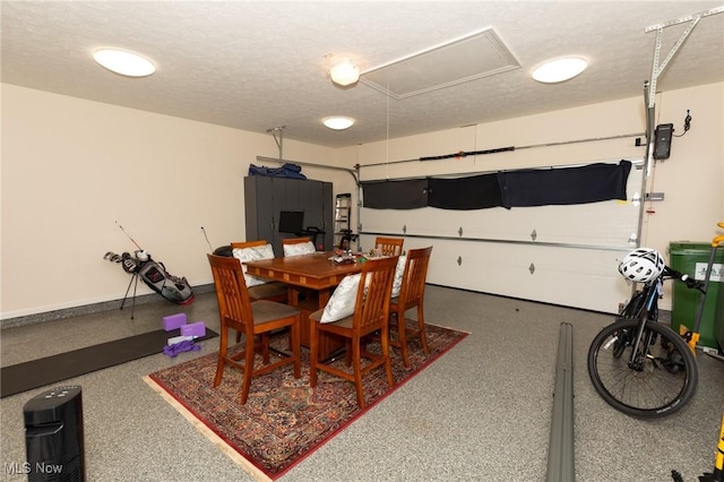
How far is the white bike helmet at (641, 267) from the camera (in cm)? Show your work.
Endpoints: (618, 266), (665, 266)
Actual size ≈ 34.3 cm
Size in the image = 665 - 618 = 47 px
Focal length ≈ 320 px
Distance = focal length × actual size / size in the image = 320 × 34.3 / 47 = 233.5 cm
